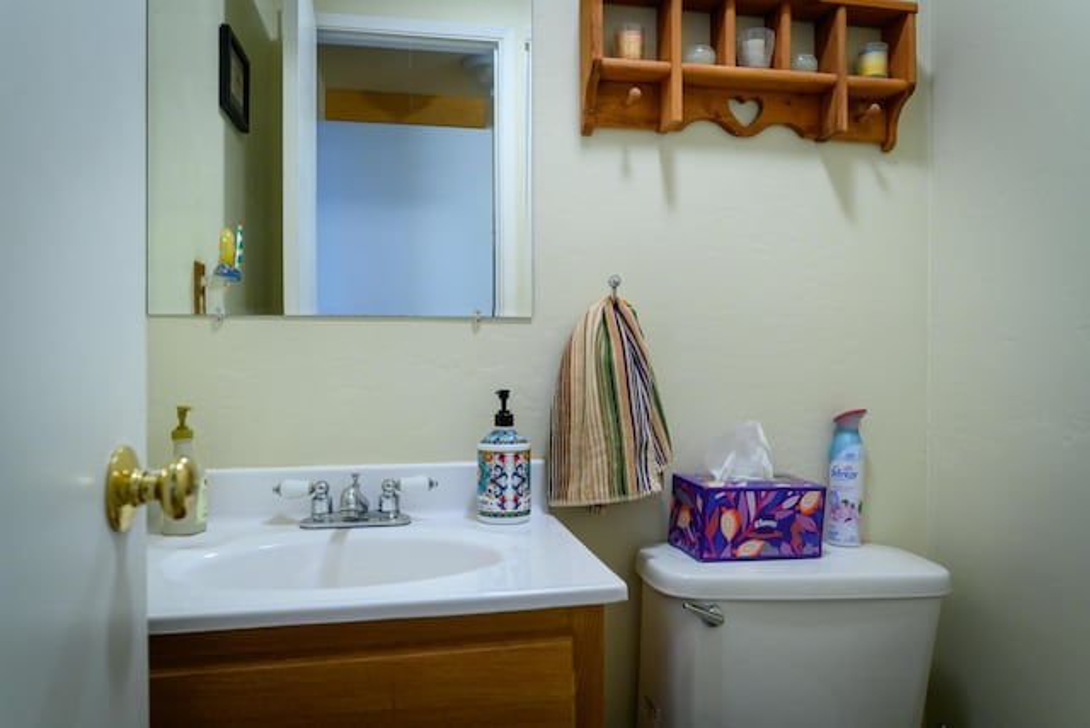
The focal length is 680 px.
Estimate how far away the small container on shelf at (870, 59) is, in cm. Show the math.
Opposite edges: (872, 41), (872, 77)
Real size ≈ 6.8 cm
Size in pixels = 77 - 41 = 36 px
Depth = focal length * real size / size in pixels = 680 * 6.8 / 36 = 128.4 cm
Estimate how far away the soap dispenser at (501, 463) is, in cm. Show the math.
Opposite edges: (504, 388), (503, 523)
Real size ≈ 21.4 cm
Size in pixels = sqrt((504 - 503)^2 + (523 - 388)^2) = 135 px
Depth = focal length * real size / size in pixels = 680 * 21.4 / 135 = 107.8 cm
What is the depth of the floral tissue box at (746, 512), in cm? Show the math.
Opposite edges: (669, 517), (824, 520)
Real size ≈ 25.5 cm
Size in pixels = sqrt((824 - 669)^2 + (520 - 517)^2) = 155 px
Depth = focal length * real size / size in pixels = 680 * 25.5 / 155 = 111.9 cm
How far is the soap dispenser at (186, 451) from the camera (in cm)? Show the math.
Opposite edges: (183, 404), (183, 536)
Real size ≈ 20.3 cm
Size in pixels = 536 - 404 = 132 px
Depth = focal length * real size / size in pixels = 680 * 20.3 / 132 = 104.6 cm
